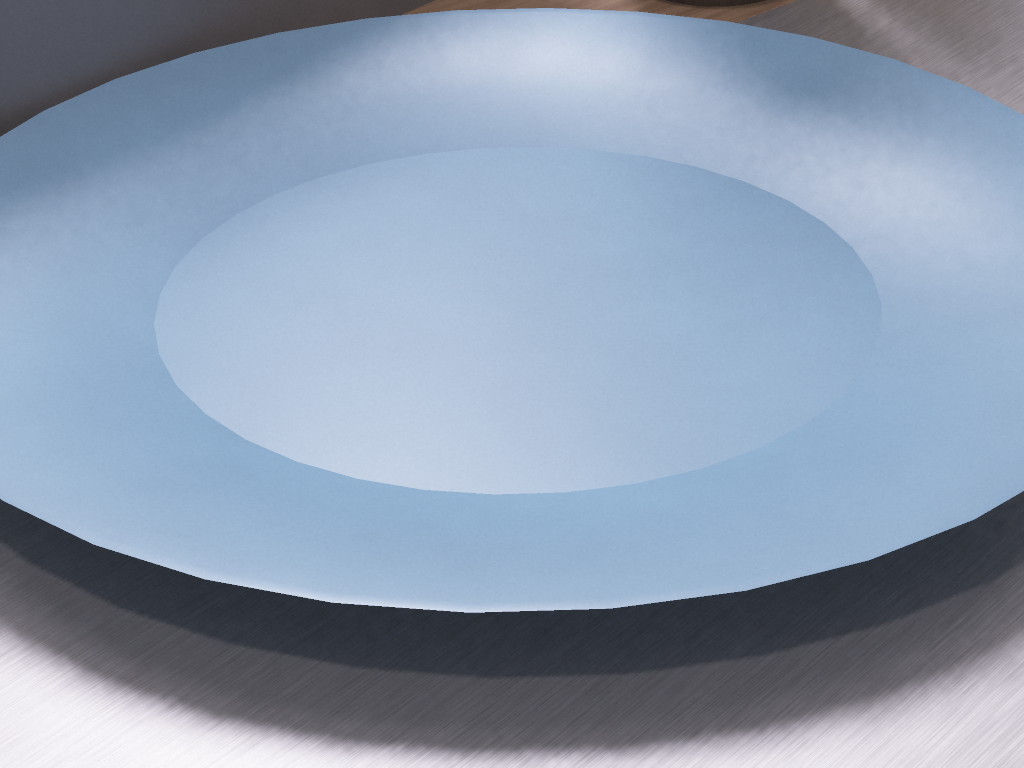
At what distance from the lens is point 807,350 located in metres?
0.526

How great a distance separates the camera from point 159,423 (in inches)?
19.60

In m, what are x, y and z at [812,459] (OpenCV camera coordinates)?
(0.056, 0.014, 0.481)

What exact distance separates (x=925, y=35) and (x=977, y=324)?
0.586 ft

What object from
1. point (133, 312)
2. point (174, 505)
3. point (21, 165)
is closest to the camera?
point (174, 505)

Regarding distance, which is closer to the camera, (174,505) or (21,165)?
(174,505)

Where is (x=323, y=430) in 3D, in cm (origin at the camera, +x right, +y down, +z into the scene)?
(-3.7, 0.9, 50.2)

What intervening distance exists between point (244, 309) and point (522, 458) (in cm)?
8.5

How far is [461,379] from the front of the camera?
518 millimetres

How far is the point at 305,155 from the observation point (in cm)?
60.6

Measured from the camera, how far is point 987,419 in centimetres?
48.4

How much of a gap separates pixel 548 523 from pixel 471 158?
168 millimetres

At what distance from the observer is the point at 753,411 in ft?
1.658

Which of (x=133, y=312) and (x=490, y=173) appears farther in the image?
(x=490, y=173)

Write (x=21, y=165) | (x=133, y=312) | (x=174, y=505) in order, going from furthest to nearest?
(x=21, y=165) > (x=133, y=312) > (x=174, y=505)

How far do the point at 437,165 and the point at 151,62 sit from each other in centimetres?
8.1

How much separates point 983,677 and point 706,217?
0.172 meters

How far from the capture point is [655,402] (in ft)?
1.670

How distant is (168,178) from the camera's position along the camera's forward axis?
23.20 inches

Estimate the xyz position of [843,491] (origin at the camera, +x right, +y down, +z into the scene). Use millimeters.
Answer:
(60, 19, 464)

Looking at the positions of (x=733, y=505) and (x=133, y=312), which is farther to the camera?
(x=133, y=312)

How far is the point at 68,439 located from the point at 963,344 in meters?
0.179

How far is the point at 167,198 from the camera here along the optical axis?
0.583 meters
